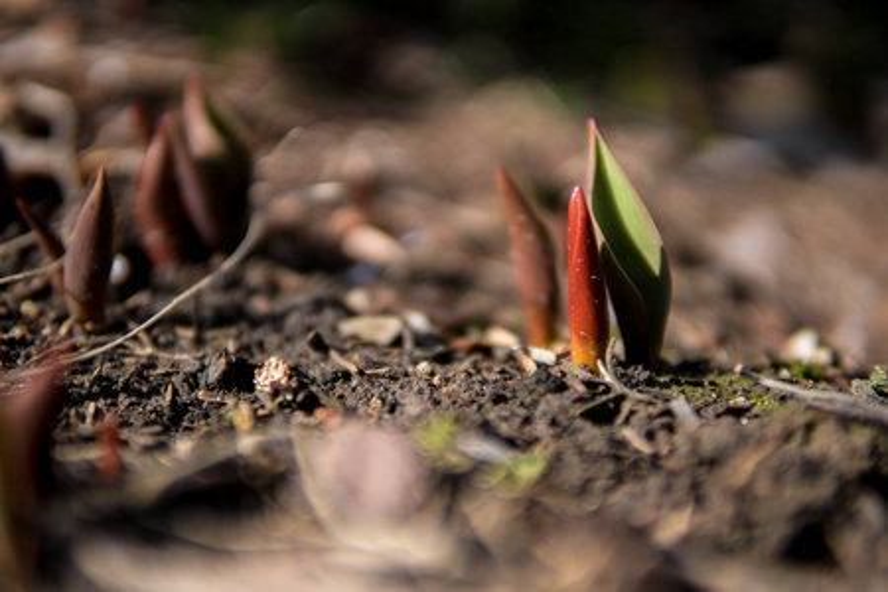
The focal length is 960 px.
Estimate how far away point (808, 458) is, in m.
0.168
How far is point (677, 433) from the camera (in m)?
0.180
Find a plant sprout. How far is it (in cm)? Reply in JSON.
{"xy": [628, 255], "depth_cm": 19.8}
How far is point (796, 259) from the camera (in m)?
0.337
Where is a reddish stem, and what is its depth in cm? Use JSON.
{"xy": [585, 287], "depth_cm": 19.2}
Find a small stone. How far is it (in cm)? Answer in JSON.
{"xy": [371, 328], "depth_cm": 23.4}
